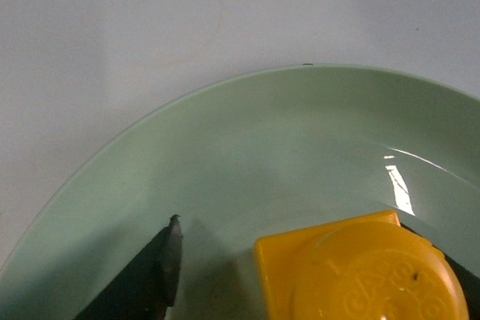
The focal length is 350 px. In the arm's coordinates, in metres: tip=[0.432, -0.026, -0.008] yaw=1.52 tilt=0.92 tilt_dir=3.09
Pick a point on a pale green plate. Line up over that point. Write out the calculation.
Pale green plate: pixel (261, 153)
Spot straight below the gripper: (281, 241)
Error right in the image ≈ -0.004 m
Error up in the image ≈ 0.029 m
Image right, in the arm's axes = (cos(yaw), sin(yaw)) = (cos(1.52), sin(1.52)) = (0.051, 0.999)
Image up, in the arm's axes = (-sin(yaw), cos(yaw)) = (-0.999, 0.051)
Move = error right × image right + error up × image up = -0.004 × (0.051, 0.999) + 0.029 × (-0.999, 0.051) = (-0.029, -0.003) m
Goal = tip + move = (0.432, -0.026) + (-0.029, -0.003) = (0.403, -0.029) m
Distance to move = √((-0.029)² + (-0.003)²) = 0.029 m
Lined up before the move (within 0.02 m)? 0.029 ≥ 0.02, so no
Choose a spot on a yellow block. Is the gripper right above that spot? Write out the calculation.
Yellow block: pixel (360, 289)
Spot straight below the gripper: (281, 241)
Error right in the image ≈ 0.012 m
Error up in the image ≈ -0.014 m
Image right, in the arm's axes = (cos(yaw), sin(yaw)) = (cos(1.52), sin(1.52)) = (0.051, 0.999)
Image up, in the arm's axes = (-sin(yaw), cos(yaw)) = (-0.999, 0.051)
Move = error right × image right + error up × image up = 0.012 × (0.051, 0.999) + (-0.014) × (-0.999, 0.051) = (0.015, 0.011) m
Goal = tip + move = (0.432, -0.026) + (0.015, 0.011) = (0.447, -0.015) m
Distance to move = √(0.015² + 0.011²) = 0.019 m
Lined up (within 0.02 m)? 0.019 < 0.02, so yes
